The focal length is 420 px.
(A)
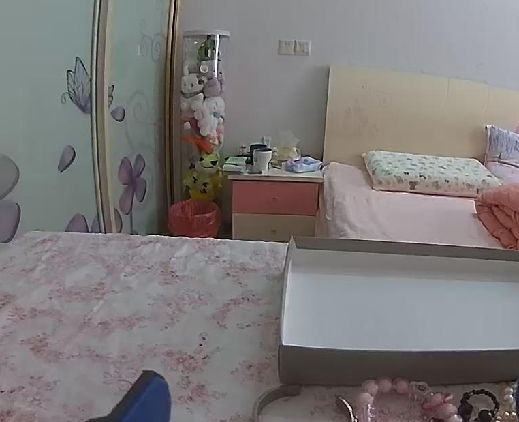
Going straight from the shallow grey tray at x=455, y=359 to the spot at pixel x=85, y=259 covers 0.43 meters.
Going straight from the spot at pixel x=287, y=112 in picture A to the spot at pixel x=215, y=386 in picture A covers 2.18 meters.
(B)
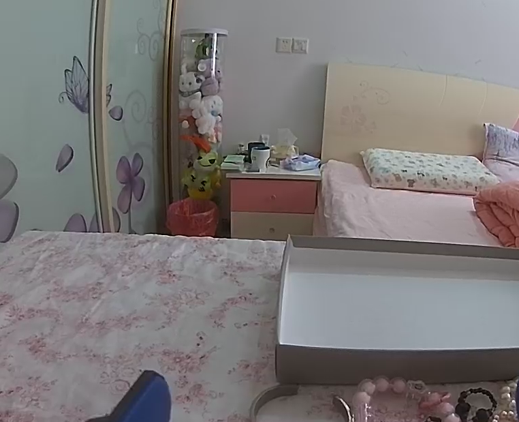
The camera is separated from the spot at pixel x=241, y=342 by 0.34 meters.
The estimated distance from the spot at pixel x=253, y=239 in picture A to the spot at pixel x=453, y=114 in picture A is 1.32 meters.
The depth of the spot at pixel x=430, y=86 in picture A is 2.15 meters.
